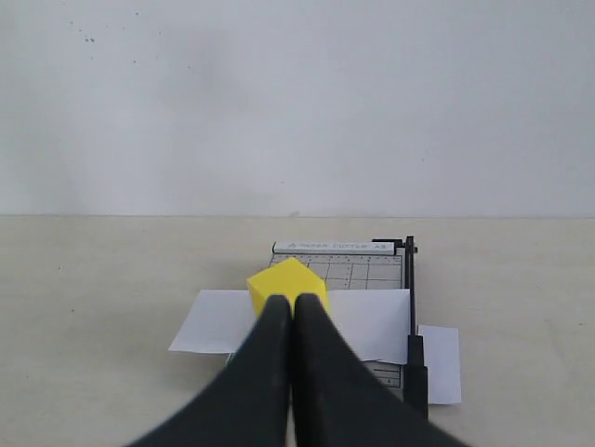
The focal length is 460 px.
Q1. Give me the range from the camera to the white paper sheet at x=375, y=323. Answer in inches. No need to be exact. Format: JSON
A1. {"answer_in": 19}

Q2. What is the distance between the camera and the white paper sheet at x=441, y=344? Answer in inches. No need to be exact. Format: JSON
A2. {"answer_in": 20}

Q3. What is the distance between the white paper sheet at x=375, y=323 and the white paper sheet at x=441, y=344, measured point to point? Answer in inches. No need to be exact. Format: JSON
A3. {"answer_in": 3}

